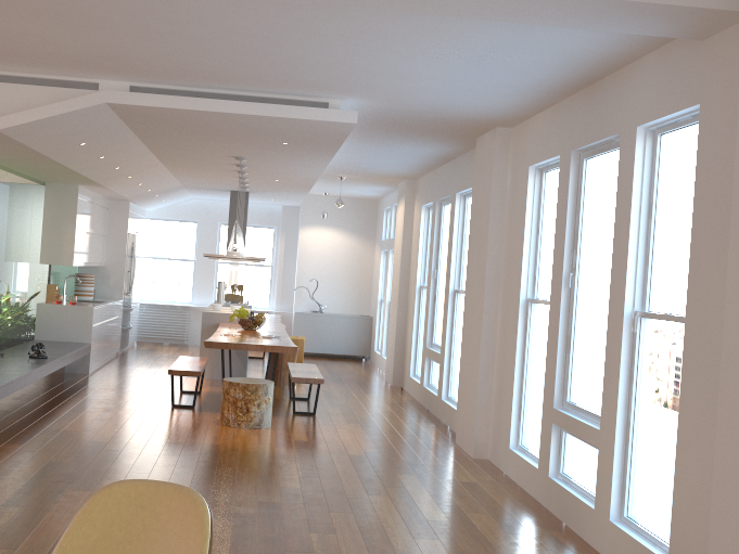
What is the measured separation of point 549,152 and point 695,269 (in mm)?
2505

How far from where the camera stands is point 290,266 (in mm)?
16754

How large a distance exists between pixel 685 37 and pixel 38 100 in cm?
451

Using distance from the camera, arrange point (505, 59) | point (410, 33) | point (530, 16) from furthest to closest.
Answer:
1. point (505, 59)
2. point (410, 33)
3. point (530, 16)

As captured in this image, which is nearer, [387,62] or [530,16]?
[530,16]

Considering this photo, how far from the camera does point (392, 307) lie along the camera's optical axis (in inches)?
513

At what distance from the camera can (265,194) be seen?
14.4m

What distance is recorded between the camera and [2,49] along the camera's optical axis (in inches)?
238

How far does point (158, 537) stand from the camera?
115 inches

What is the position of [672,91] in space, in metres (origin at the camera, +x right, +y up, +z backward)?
(1.49, 0.92, -4.80)

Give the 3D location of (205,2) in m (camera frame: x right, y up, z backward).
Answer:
(-0.80, 1.34, -4.66)

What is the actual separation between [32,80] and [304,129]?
2.04m

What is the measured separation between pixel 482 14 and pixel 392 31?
82 cm

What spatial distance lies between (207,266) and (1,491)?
11150 mm

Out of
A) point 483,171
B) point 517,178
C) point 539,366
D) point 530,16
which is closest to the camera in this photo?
point 530,16

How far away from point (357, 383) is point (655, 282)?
25.6 feet

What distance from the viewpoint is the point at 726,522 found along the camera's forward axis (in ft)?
12.3

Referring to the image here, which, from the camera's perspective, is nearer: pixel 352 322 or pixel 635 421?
pixel 635 421

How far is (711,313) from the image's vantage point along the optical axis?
4.24m

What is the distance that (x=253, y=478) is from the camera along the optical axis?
6.51m

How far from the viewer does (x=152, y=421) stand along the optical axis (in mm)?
8487

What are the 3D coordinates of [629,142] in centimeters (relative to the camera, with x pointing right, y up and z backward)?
(142, 74, -531)
